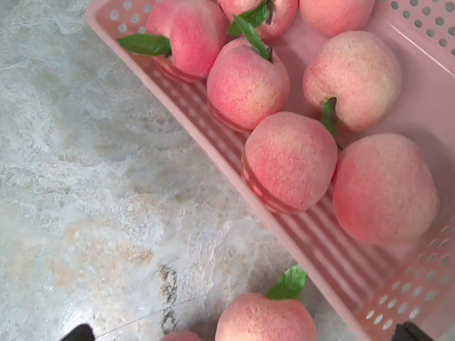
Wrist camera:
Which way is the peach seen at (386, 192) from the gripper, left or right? Right
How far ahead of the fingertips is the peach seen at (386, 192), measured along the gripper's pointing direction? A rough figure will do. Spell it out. Five inches
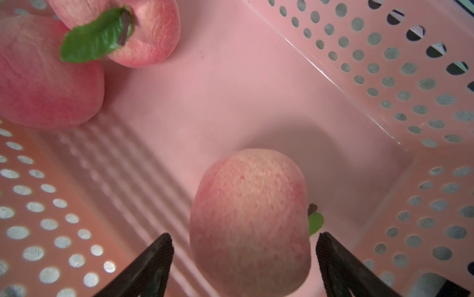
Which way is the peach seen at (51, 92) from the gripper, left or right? Left
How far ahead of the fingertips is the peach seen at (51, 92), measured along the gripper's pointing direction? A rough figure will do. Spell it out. Two inches
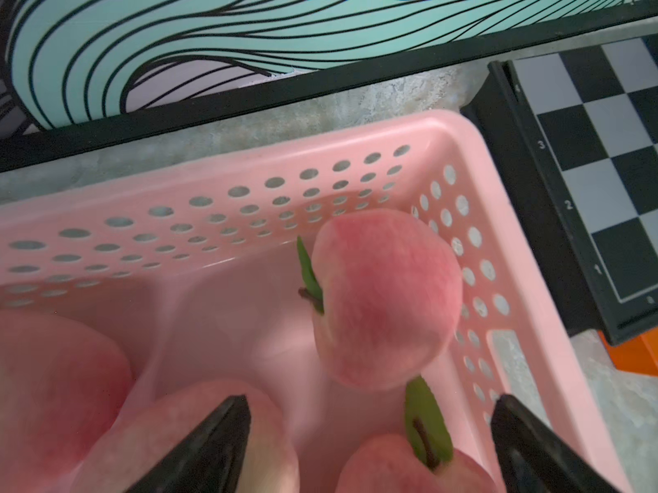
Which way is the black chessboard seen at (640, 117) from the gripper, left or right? Right
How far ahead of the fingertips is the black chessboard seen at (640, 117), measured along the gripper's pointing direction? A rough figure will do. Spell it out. Six inches
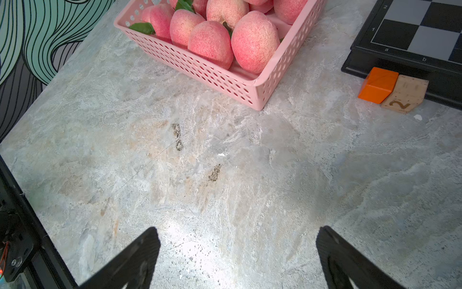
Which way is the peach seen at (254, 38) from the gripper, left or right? Right
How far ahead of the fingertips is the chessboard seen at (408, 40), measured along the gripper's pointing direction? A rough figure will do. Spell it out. Seven inches
